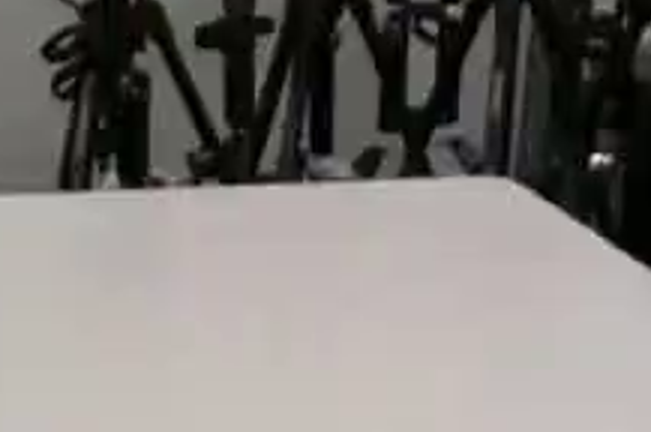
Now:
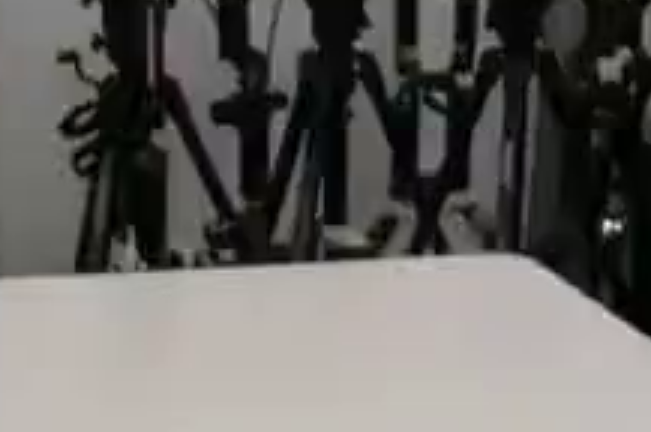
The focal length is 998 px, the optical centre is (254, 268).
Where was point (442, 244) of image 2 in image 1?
[430, 175]
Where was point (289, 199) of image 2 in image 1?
[275, 128]
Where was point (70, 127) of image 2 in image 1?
[50, 51]
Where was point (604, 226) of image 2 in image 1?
[593, 160]
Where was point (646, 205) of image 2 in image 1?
[636, 140]
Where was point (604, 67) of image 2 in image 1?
out of view
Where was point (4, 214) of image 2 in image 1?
out of view
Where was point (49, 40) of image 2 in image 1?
out of view
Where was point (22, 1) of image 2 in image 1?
out of view
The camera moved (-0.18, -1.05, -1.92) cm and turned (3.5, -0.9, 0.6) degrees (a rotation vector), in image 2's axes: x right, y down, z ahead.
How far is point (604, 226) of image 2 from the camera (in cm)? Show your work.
Match in image 1: (593, 160)
Lens distortion: small
Corrected for the turn = (593, 160) rotated by (-3.5, 0.9, -0.6) degrees = (608, 217)
Shift in y = 217 - 226 = -9 px, too small to triangulate
Depth ≈ 125.4 cm
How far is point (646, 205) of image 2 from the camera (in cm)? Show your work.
Match in image 1: (636, 140)
Lens distortion: small
Corrected for the turn = (636, 140) rotated by (-3.5, 0.9, -0.6) degrees = (651, 197)
Shift in y = 197 - 205 = -8 px, too small to triangulate
Depth ≈ 139.4 cm
